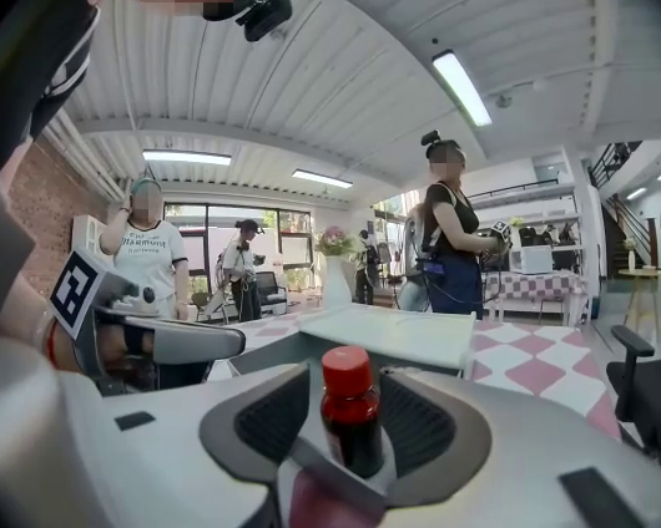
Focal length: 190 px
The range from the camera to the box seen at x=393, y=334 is 8.8 inches.
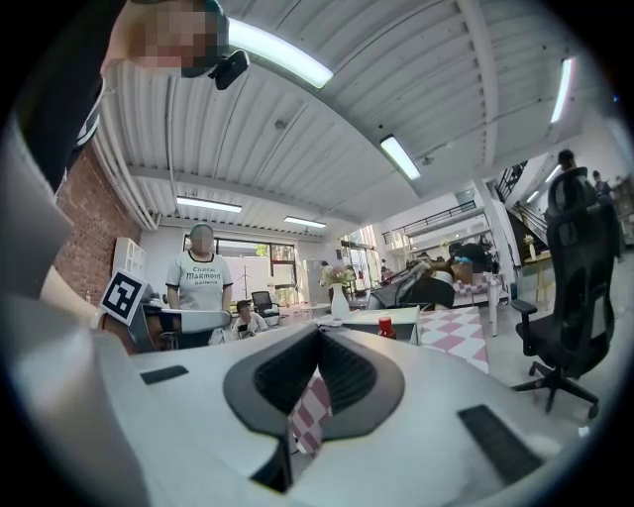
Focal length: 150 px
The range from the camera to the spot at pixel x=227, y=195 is 109.5 inches.
